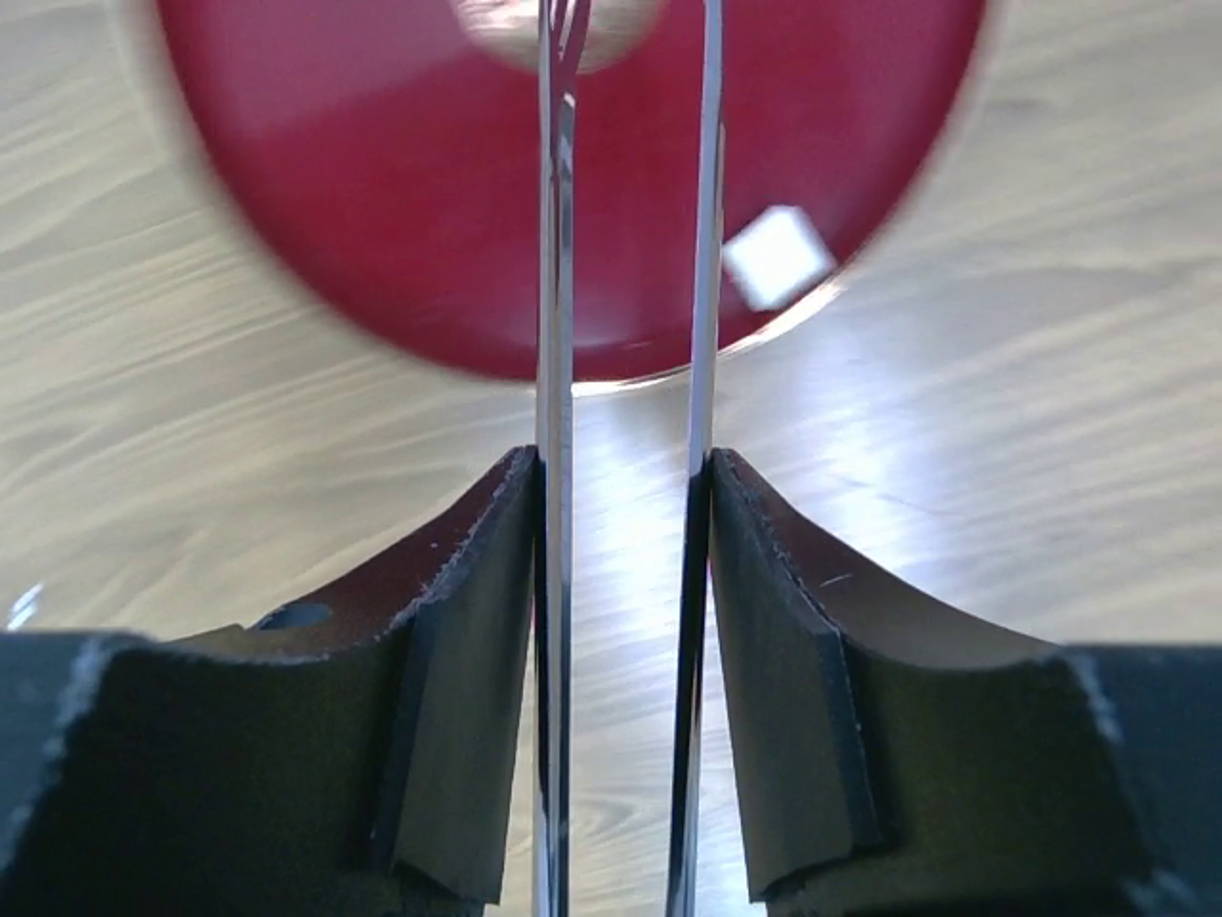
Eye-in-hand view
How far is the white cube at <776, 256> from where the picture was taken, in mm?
280 mm.
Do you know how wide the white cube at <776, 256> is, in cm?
It's about 3.6 cm across.
